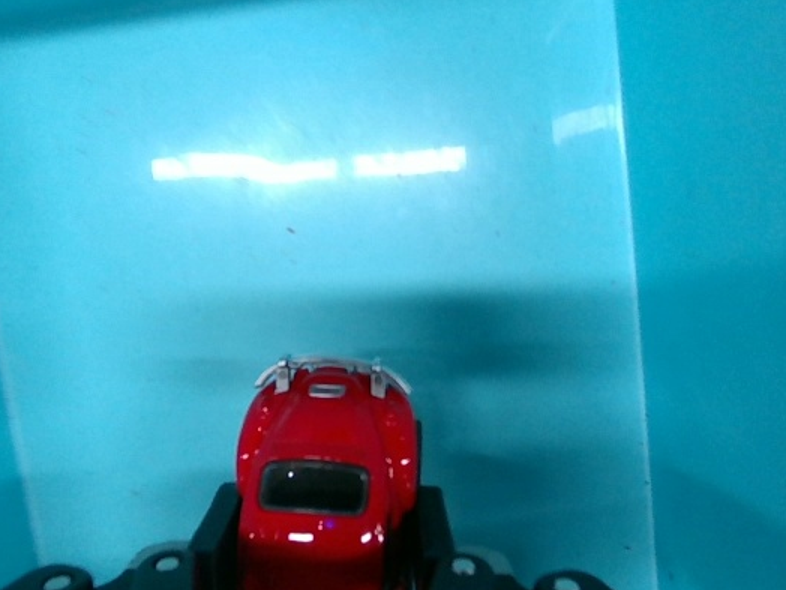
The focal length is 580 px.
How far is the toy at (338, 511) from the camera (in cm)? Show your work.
Real size ≈ 3.8 cm
Edge pixels: (242, 511), (408, 511)
Apparent size = 408 - 242 = 166 px
Distance = focal length × real size / apparent size = 580 × 3.8 / 166 = 13.3 cm
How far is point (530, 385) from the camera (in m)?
0.19
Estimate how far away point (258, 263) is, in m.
0.19
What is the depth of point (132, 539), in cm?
20.5
